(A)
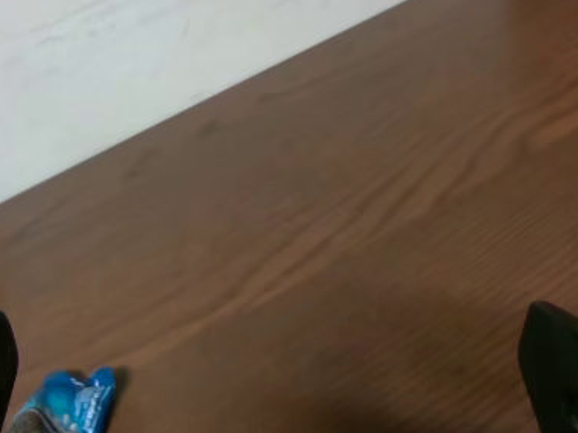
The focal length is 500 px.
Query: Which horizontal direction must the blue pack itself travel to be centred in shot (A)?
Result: right
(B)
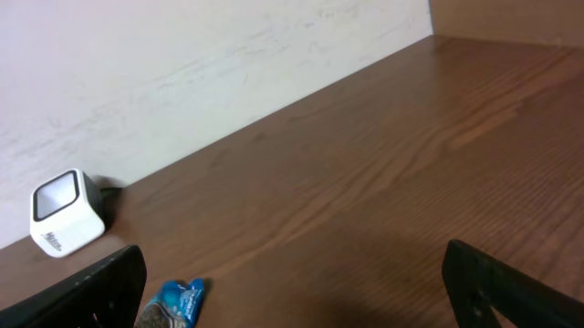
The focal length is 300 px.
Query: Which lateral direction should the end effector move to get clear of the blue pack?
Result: right
